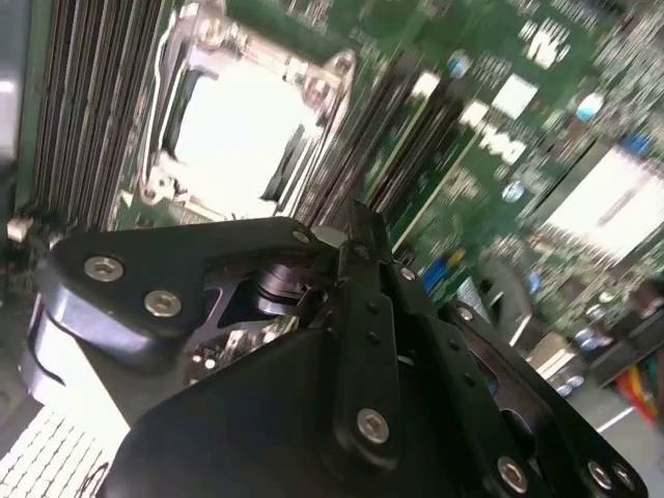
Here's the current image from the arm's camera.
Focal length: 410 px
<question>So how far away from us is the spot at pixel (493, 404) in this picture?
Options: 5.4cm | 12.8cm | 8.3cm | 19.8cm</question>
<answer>8.3cm</answer>
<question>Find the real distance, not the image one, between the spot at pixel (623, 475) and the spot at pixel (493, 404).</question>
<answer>3.0cm.</answer>
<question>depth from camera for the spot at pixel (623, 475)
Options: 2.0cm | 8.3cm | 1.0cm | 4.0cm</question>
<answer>8.3cm</answer>
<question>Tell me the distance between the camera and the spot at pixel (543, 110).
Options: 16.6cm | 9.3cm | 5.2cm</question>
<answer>16.6cm</answer>
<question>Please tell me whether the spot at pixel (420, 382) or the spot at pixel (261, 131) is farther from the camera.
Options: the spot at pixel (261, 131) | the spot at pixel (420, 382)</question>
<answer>the spot at pixel (261, 131)</answer>
